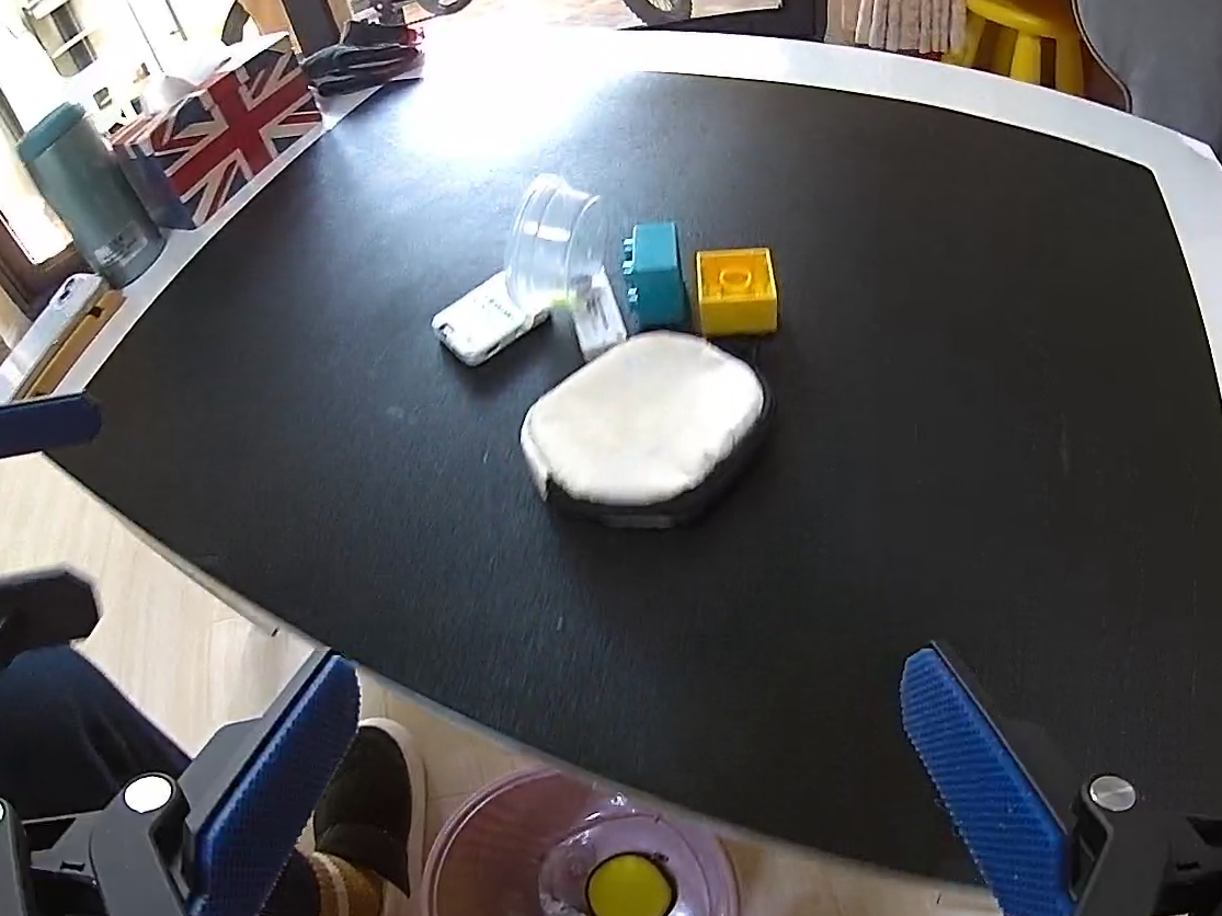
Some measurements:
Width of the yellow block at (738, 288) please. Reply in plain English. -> I'd estimate 3.2cm.
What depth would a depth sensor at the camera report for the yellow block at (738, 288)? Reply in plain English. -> 26.6cm, roughly.
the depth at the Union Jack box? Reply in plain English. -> 41.4cm or so.
